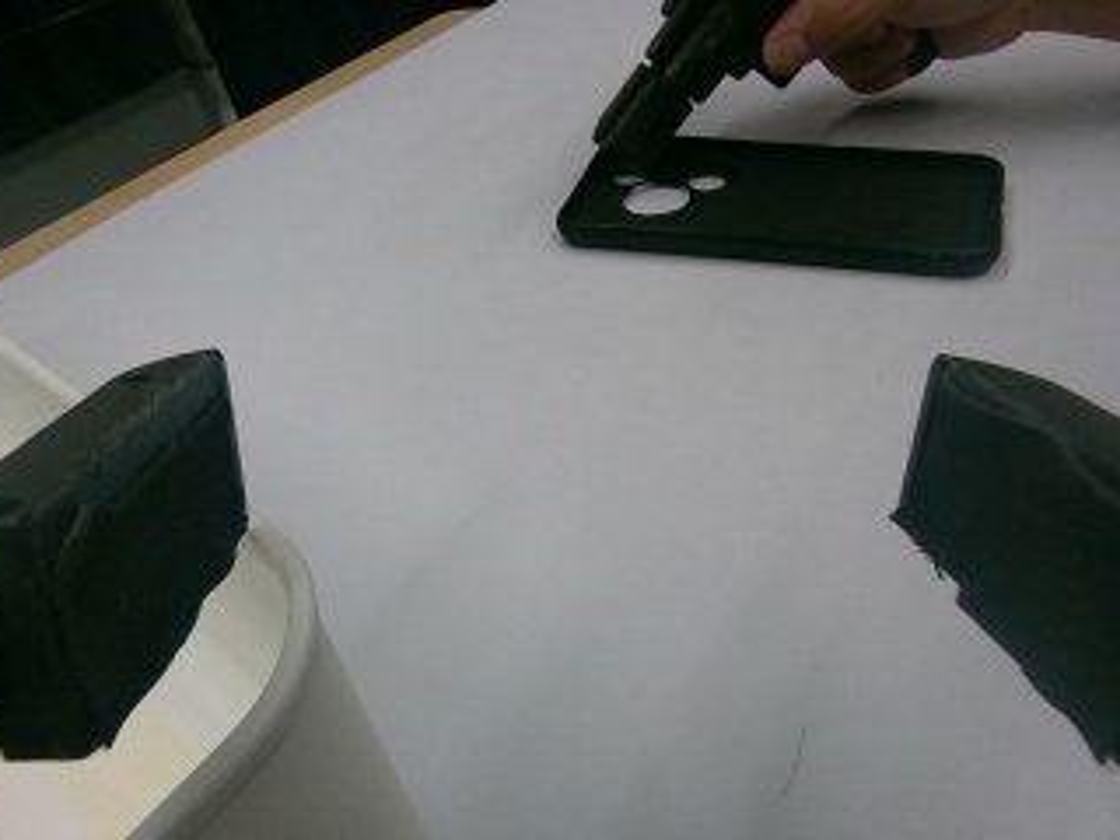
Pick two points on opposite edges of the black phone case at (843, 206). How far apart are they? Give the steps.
Physical size ≈ 17.1 cm
Edges: (578, 186), (1000, 218)
Apparent size = √((1000 - 578)² + (218 - 186)²) = 423 px
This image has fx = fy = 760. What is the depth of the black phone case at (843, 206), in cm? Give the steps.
Depth = focal length × physical size / apparent size = 760 × 17.1 / 423 = 30.7 cm
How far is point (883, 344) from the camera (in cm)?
24.8
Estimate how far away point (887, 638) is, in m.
0.17
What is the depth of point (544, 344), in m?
0.28
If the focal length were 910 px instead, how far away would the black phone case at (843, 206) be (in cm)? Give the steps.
Depth = focal length × physical size / apparent size = 910 × 17.1 / 423 = 36.8 cm
